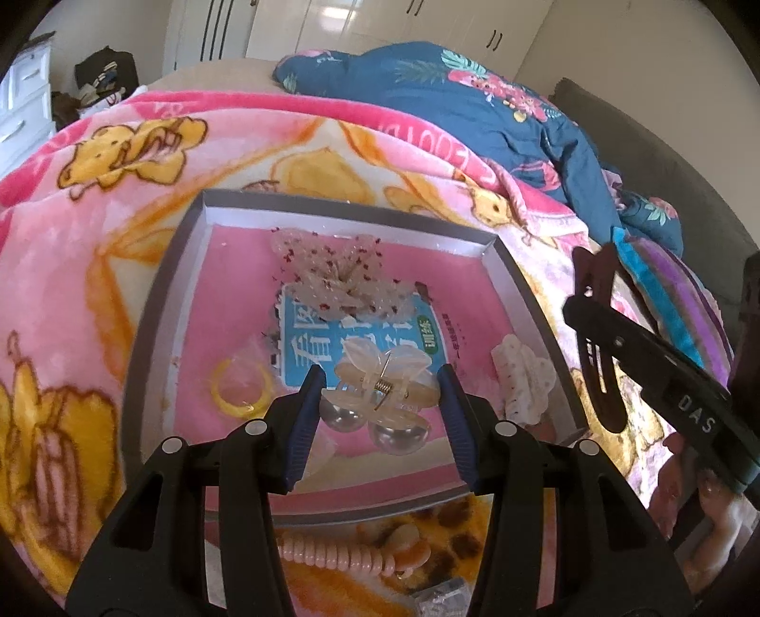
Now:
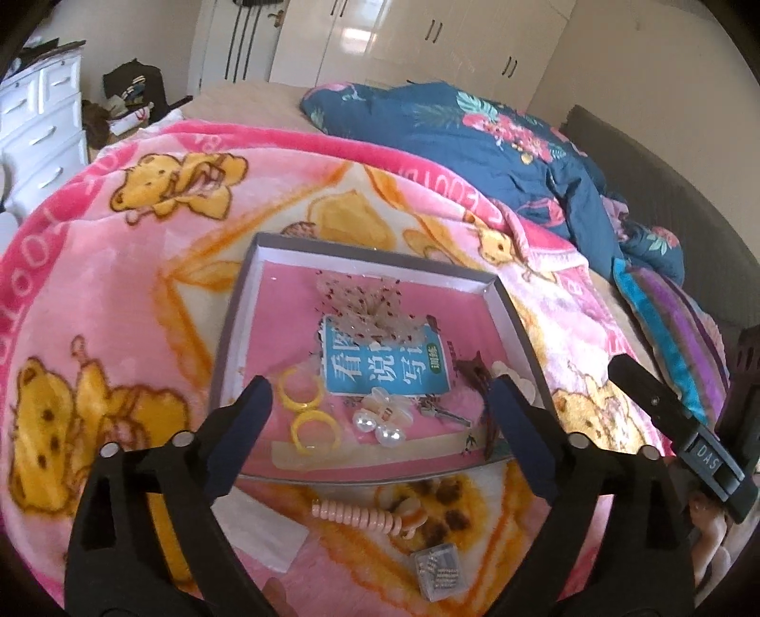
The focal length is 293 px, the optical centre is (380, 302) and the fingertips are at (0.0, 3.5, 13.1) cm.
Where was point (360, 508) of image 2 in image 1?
[336, 545]
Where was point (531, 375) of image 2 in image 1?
[547, 353]
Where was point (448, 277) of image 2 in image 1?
[438, 237]
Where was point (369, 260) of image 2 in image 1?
[342, 217]
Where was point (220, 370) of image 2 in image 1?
[141, 363]
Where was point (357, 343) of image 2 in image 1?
[325, 319]
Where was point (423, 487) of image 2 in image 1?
[421, 508]
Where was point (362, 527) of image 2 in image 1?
[342, 569]
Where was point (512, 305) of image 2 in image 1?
[517, 270]
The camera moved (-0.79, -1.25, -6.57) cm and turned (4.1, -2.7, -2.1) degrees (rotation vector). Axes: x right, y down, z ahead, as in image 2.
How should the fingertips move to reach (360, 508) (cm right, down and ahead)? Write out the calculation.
Same point in image 1: (336, 545)
Lens distortion: too large to triangulate
Estimated depth ~ 16.7 cm
Right of the camera ~ -1.4 cm
Down from the camera ~ 14.3 cm
Offset = (right, down, depth) - fingertips = (-1.4, 14.3, 16.7) - (0.0, 3.5, 13.1) = (-1.4, 10.8, 3.6) cm
Would closing now pinch that exact spot? no
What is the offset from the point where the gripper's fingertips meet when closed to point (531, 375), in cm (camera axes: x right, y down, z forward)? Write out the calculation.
Same point in image 1: (547, 353)
Lens distortion: noticeable, but triangulation still works here
Without the rotation = (547, 353) rotated by (-4.1, 2.7, 2.1) degrees = (566, 383)
Disparity in x = 566 - 531 = 35 px
Pixels from centre = 566 - 380 = 186 px
Depth = (focal length * move right - pixels from centre * move ahead) / disparity = (293 * (-0.79) - 186 * (-6.57)) / 35 = (-231.47 - (-1222.02)) / 35 = 990.55 / 35 = 28.3 cm
Right of the camera ~ 16.6 cm
Down from the camera ~ 8.0 cm
Offset = (right, down, depth) - fingertips = (16.6, 8.0, 28.3) - (0.0, 3.5, 13.1) = (16.6, 4.5, 15.2) cm
Would closing now pinch that exact spot? no
